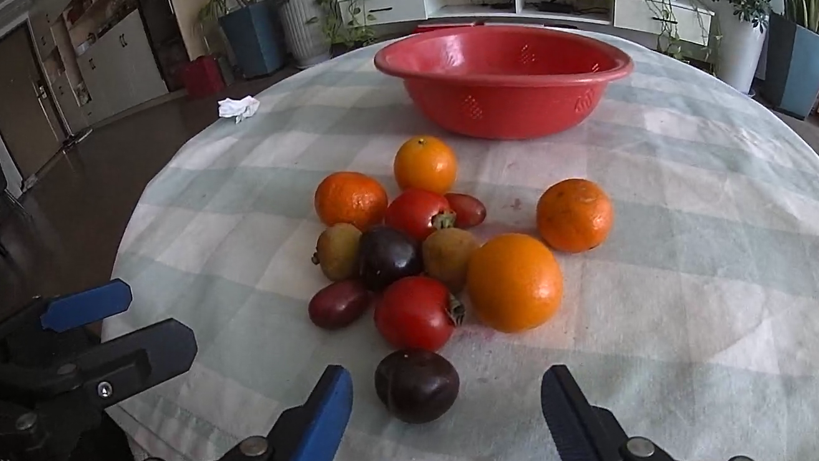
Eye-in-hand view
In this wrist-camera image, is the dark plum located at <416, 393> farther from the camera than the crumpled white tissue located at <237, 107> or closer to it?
Closer
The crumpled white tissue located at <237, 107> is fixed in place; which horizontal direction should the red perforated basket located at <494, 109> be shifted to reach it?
Left
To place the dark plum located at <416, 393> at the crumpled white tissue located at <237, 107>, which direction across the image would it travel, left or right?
Left
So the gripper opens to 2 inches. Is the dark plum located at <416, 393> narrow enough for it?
Yes
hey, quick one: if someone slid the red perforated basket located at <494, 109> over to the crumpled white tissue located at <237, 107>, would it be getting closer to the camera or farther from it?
Farther
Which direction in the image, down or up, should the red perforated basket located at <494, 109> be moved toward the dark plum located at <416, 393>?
Down
